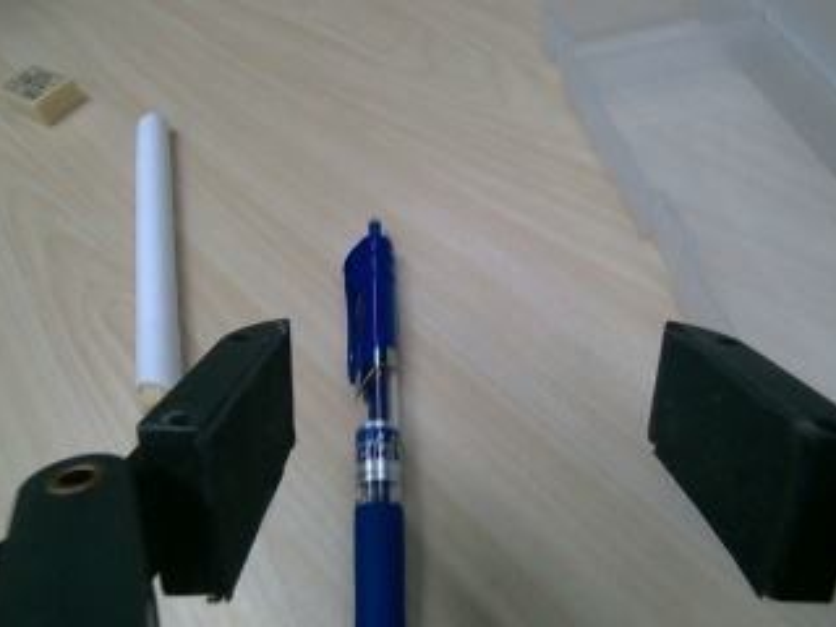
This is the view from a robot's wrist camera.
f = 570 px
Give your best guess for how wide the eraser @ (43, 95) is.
~1 inch
